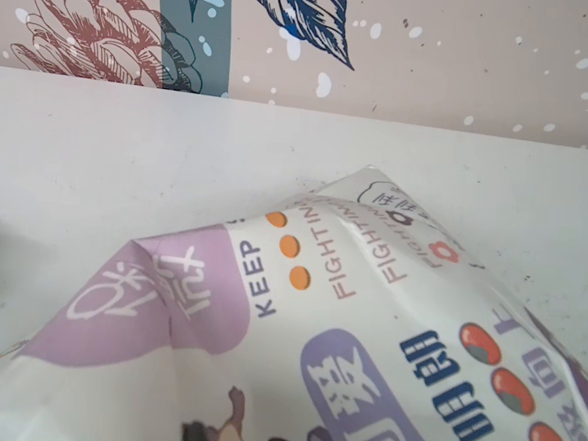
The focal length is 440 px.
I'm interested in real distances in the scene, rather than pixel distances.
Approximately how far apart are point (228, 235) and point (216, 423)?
0.08m

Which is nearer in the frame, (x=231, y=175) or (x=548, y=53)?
(x=231, y=175)

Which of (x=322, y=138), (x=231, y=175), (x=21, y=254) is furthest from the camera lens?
(x=322, y=138)

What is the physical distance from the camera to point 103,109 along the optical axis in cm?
48.7

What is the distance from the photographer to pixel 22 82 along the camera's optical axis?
1.628 ft

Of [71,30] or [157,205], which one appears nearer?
[157,205]

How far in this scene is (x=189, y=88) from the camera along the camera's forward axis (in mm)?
545

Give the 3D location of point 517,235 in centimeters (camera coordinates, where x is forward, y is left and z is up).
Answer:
(45.5, -18.8, -1.1)

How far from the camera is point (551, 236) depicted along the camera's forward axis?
462 millimetres

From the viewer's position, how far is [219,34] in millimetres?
502

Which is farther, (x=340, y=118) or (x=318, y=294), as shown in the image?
(x=340, y=118)

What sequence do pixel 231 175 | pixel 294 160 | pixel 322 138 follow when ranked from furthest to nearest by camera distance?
pixel 322 138 > pixel 294 160 > pixel 231 175

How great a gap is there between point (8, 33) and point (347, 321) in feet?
1.90

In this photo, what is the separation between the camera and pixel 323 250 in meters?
0.19

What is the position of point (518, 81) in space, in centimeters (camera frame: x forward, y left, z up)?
(53.0, -22.4, 13.8)

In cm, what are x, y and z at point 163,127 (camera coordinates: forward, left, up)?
(48.2, 15.1, 10.1)

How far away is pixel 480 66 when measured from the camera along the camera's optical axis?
1.707 feet

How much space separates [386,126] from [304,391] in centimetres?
43.2

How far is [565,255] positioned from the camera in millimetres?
449

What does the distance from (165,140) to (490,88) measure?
1.166 feet

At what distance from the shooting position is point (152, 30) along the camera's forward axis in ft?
1.64

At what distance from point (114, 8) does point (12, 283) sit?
1.089 feet

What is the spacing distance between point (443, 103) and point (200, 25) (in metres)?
0.29
